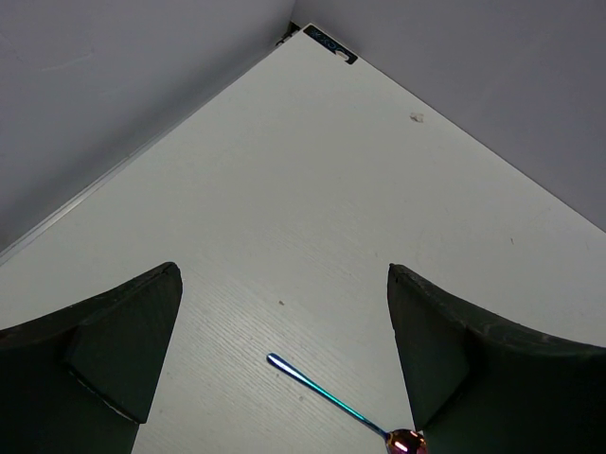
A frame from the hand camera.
**Depth-wise, which is further back, the spot at <431, 166> or the spot at <384, 326>?
A: the spot at <384, 326>
B: the spot at <431, 166>**
B: the spot at <431, 166>

**In terms of depth, which comes first from the camera: the spot at <593, 147> or the spot at <130, 181>?
A: the spot at <593, 147>
B: the spot at <130, 181>**
B: the spot at <130, 181>

**Is the spot at <222, 59> out past 1000 mm from the camera?
A: No
B: Yes**
A: No

